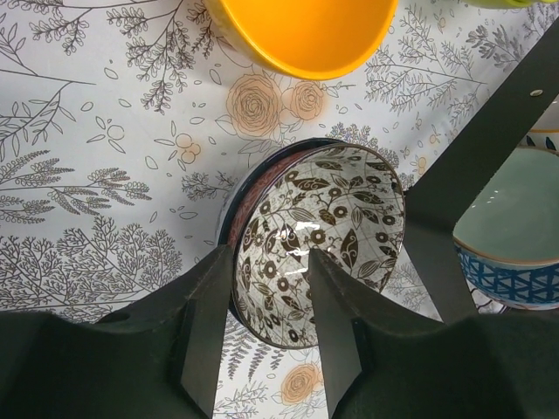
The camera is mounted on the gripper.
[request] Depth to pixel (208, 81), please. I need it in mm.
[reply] 199 mm
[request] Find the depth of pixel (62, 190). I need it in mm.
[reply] 174 mm
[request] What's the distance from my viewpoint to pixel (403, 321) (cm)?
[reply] 7.0 cm
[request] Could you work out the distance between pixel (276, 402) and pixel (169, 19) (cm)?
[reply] 29.4 cm
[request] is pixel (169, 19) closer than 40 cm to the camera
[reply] Yes
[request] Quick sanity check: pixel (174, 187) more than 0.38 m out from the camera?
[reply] No
